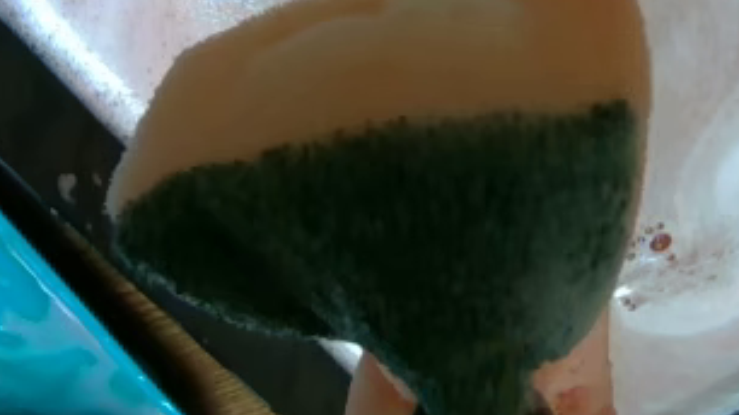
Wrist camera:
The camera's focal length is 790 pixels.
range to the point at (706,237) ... 235 mm.
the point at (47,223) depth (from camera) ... 243 mm.
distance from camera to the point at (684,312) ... 251 mm.
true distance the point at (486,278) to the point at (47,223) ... 201 mm.
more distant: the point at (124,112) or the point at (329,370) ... The point at (329,370).
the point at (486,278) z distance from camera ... 69 mm.
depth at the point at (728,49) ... 205 mm.
